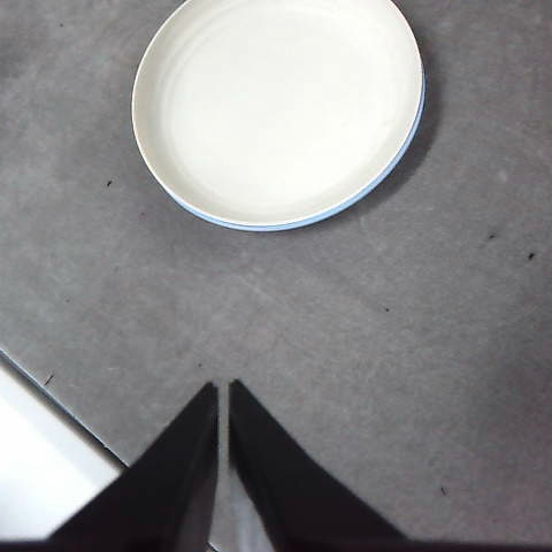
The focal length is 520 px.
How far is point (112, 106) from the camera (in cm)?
44.0
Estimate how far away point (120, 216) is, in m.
0.404
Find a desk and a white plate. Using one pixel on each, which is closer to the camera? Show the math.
Desk: pixel (419, 380), depth ≈ 31.0 cm
White plate: pixel (278, 104), depth ≈ 38.9 cm
Compare the depths: 31.0 < 38.9
Answer: desk
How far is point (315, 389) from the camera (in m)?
0.325
